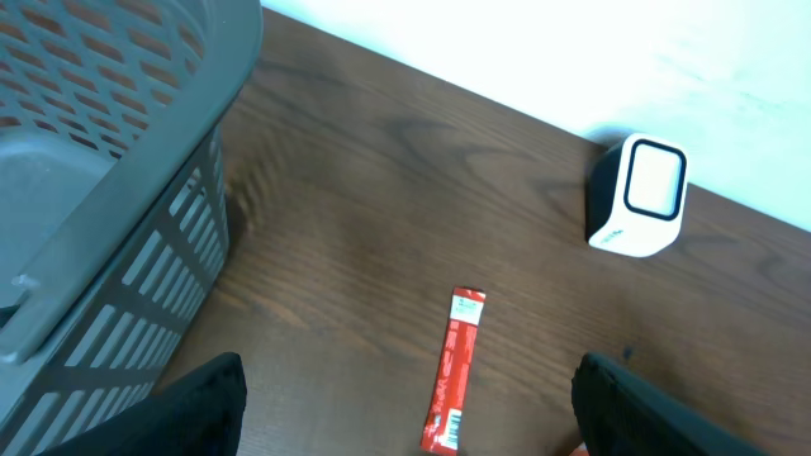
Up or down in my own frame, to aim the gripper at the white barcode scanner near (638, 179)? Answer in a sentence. The gripper should go down.
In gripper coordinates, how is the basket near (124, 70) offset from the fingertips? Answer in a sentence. It's 172 mm to the left, 50 mm up and 193 mm forward in the gripper's frame.
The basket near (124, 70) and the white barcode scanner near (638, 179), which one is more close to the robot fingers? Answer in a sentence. The basket is nearest.
